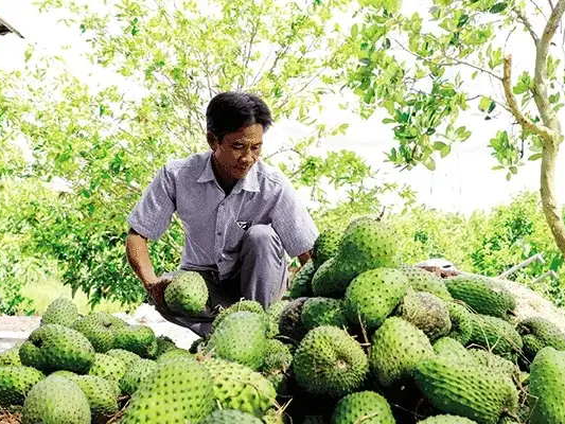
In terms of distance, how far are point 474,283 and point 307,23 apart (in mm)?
6417

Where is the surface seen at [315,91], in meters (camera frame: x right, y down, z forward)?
(0.39, -1.42, 8.71)

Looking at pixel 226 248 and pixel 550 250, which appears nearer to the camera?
pixel 226 248

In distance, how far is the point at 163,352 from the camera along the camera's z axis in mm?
2908

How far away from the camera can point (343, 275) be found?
7.62ft

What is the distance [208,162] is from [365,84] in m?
1.29

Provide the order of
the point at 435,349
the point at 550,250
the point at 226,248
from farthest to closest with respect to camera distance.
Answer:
the point at 550,250 → the point at 226,248 → the point at 435,349

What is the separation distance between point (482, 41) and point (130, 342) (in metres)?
3.39

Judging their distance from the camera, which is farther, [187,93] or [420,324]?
[187,93]

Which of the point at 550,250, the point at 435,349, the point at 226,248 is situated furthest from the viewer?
the point at 550,250

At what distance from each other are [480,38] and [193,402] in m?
3.92

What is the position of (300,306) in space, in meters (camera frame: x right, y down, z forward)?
(0.06, 0.31, 2.41)

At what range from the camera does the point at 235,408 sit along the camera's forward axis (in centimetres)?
191

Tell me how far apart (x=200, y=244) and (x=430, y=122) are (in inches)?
69.0

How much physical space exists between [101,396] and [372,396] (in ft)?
2.88

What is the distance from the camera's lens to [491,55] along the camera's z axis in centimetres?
501

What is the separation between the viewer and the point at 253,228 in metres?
4.08

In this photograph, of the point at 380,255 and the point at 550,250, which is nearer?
the point at 380,255

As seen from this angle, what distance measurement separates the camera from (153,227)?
4236mm

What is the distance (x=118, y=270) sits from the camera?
28.7 feet

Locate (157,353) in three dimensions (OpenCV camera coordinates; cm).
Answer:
(-49, 56, 292)

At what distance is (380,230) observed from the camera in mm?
2349

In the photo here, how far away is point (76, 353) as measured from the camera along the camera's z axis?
2466 mm
